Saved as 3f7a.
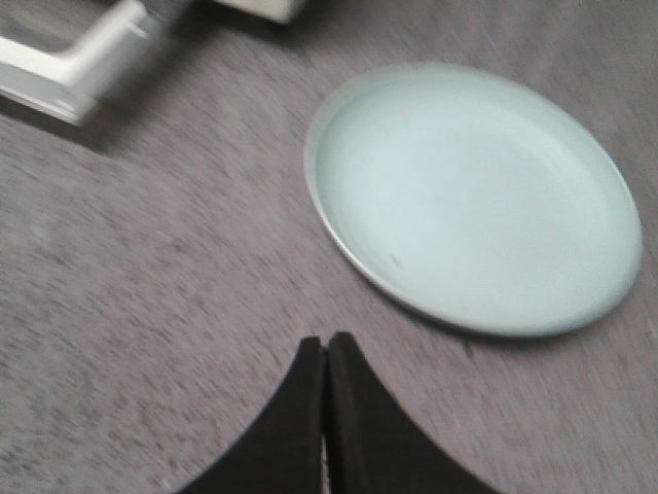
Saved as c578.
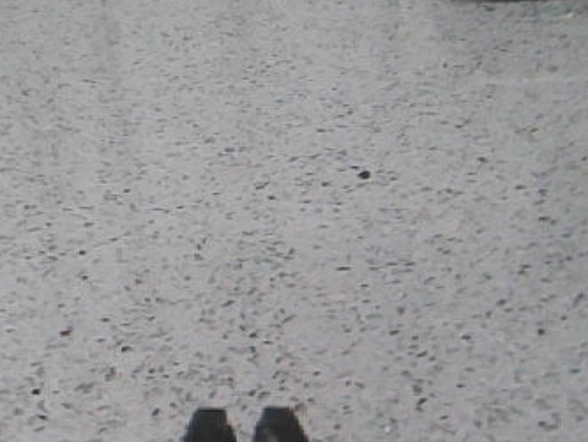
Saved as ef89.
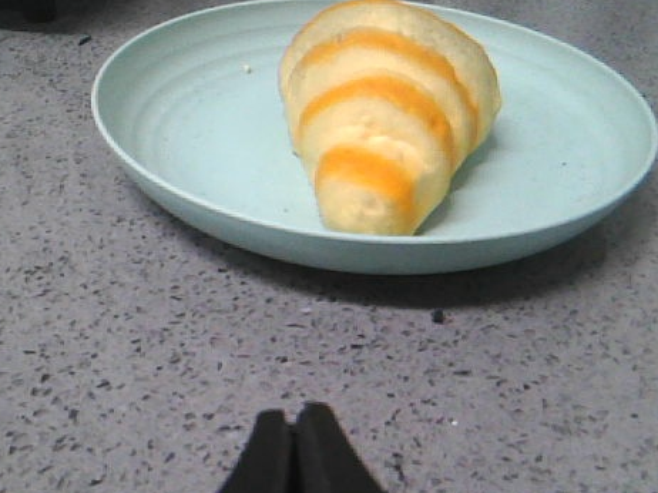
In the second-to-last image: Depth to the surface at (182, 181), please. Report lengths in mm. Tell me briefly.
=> Estimated at 270 millimeters.
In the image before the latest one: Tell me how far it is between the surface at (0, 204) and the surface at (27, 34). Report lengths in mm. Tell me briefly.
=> Just about 143 millimeters.
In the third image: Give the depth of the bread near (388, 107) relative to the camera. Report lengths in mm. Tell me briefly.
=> Roughly 227 millimeters.
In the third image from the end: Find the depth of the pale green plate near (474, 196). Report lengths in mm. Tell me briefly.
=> Close to 339 millimeters.
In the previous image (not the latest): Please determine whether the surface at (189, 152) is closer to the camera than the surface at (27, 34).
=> yes
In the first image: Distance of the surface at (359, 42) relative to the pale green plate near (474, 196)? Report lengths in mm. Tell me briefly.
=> Around 185 millimeters.
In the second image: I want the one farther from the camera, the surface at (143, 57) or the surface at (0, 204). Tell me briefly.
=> The surface at (143, 57), it's more distant.
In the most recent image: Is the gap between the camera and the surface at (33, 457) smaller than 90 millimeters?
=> no
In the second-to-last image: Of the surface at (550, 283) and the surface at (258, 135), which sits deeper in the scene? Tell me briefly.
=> The surface at (258, 135), I'd say.
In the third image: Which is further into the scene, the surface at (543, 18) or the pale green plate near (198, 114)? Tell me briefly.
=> It's the surface at (543, 18).
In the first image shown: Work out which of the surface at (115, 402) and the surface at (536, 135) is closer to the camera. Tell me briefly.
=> The surface at (115, 402) is in front.
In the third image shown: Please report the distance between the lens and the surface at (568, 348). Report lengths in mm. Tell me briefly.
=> Approximately 198 millimeters.
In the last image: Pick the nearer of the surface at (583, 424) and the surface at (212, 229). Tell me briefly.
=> The closer one is the surface at (583, 424).
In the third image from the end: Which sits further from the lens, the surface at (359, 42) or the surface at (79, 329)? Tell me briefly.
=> The surface at (359, 42) is further.
